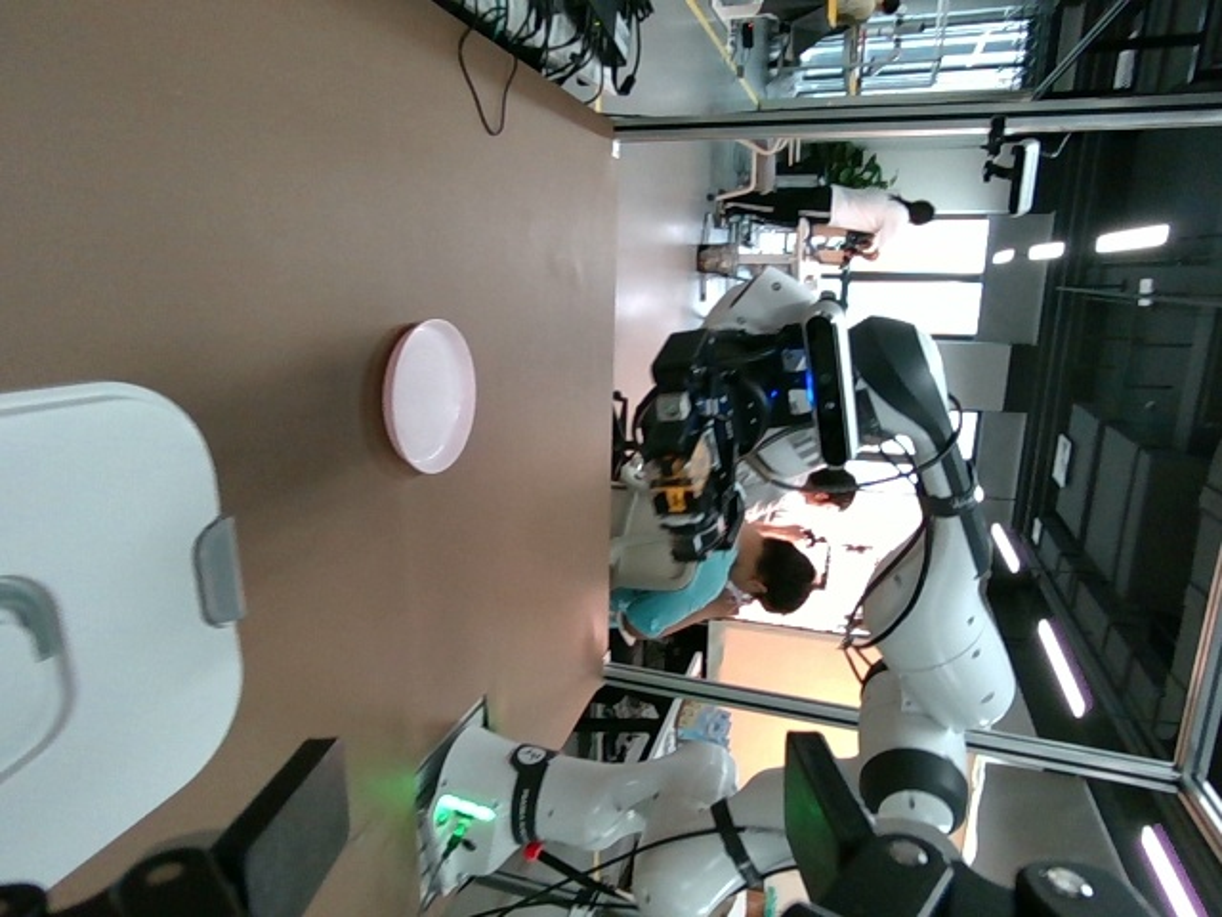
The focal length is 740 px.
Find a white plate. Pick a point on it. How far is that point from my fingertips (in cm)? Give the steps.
Where the fingertips would meet: at (570, 746), depth ~ 16.4 cm
White plate: at (430, 373), depth ~ 88.3 cm
Ahead = object depth - fingertip depth = 88.3 - 16.4 = 71.9 cm
Right of the fingertips ~ -21.2 cm
Down from the fingertips ~ -17.4 cm
Straight-line distance = sqrt(ahead**2 + right**2 + down**2) = sqrt(71.9**2 + (-21.2)**2 + (-17.4)**2) = 77.0 cm
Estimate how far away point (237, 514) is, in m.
0.633
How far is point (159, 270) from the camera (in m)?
0.541
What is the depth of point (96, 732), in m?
0.370
